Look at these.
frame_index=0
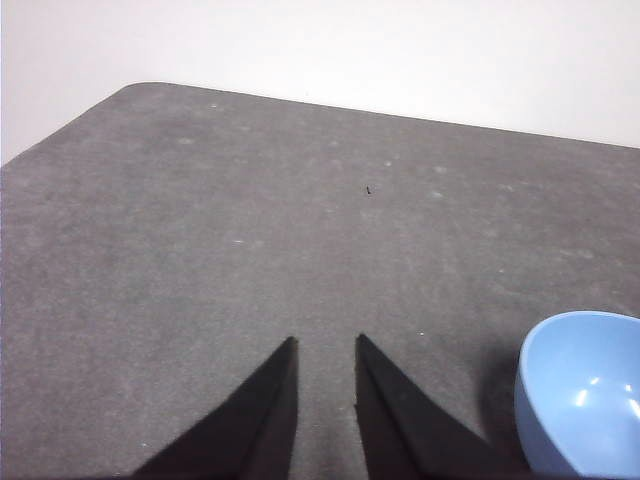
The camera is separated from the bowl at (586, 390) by 26.3 cm.
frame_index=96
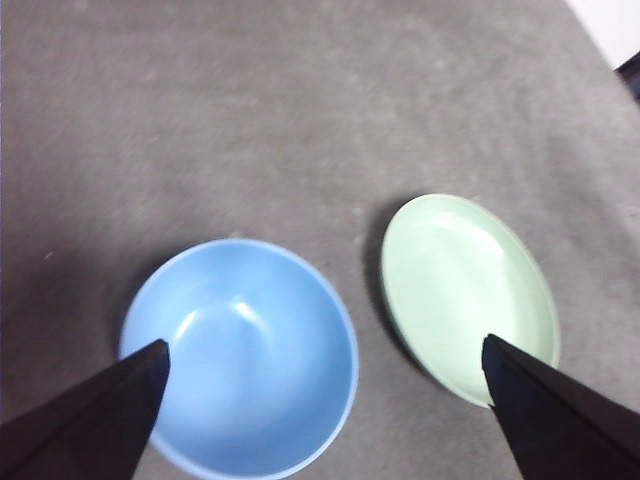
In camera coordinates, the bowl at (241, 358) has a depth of 30.5 cm.
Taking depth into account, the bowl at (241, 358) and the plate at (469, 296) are 22.8 cm apart.
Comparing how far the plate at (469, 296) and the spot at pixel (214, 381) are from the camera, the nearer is the spot at pixel (214, 381).
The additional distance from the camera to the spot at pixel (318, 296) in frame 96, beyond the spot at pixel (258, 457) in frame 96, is 5.4 cm.
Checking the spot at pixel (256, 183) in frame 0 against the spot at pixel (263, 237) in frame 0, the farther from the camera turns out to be the spot at pixel (256, 183) in frame 0.
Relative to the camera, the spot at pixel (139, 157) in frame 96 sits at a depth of 33.4 cm.
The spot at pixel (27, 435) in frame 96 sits 7.7 cm from the camera.
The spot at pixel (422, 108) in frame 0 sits 70.1 cm from the camera.
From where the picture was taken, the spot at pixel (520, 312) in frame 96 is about 44.5 cm away.
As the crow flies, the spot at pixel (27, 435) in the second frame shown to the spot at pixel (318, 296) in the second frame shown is 23.9 cm.
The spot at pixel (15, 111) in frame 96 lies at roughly 30.5 cm from the camera.
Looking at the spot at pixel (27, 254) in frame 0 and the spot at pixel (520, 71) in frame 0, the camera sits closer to the spot at pixel (27, 254) in frame 0.
